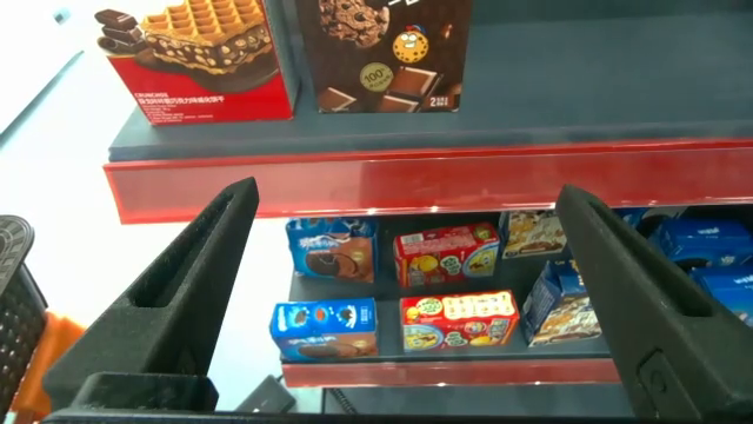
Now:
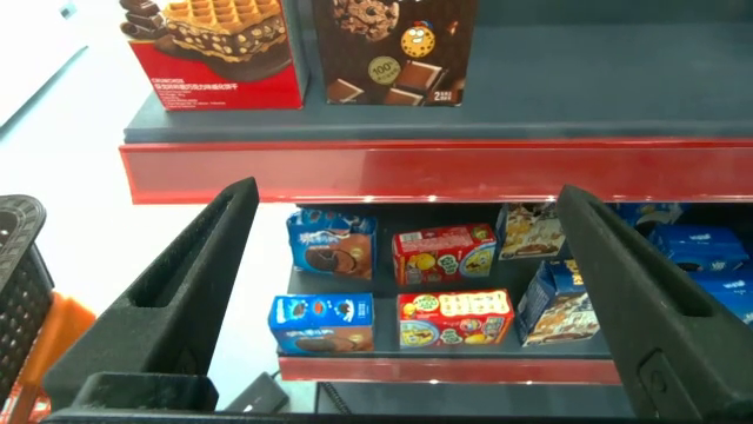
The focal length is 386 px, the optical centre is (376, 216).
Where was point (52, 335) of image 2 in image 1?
[47, 352]
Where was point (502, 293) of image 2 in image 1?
[507, 294]
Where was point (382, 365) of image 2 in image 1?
[388, 369]
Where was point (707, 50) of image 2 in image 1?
[716, 42]
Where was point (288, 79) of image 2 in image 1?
[277, 89]
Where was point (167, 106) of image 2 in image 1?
[153, 121]
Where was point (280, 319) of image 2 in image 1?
[282, 327]
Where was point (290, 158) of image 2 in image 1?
[281, 172]
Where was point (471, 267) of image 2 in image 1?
[474, 268]
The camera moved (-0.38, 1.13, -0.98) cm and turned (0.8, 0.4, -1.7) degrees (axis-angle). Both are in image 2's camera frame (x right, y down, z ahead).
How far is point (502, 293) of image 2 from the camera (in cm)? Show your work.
Same point in image 1: (507, 294)
Lens distortion: small
Corrected for the turn = (507, 294) rotated by (-0.8, -0.4, 1.7) degrees = (502, 303)
Shift in y = 303 - 293 = 10 px
Pixels from centre = 303 - 216 = 87 px
Depth = (focal length * move down - pixels from centre * move ahead) / shift = (386 * 1.13 - 87 * (-0.98)) / 10 = (436.18 - (-85.26)) / 10 = 521.44 / 10 = 52.1 cm
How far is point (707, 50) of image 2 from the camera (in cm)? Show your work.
Same point in image 1: (716, 42)
Lens distortion: small
Corrected for the turn = (716, 42) rotated by (-0.8, -0.4, 1.7) degrees = (714, 59)
Shift in y = 59 - 50 = 9 px, too small to triangulate
Depth by eye ~ 28.3 cm
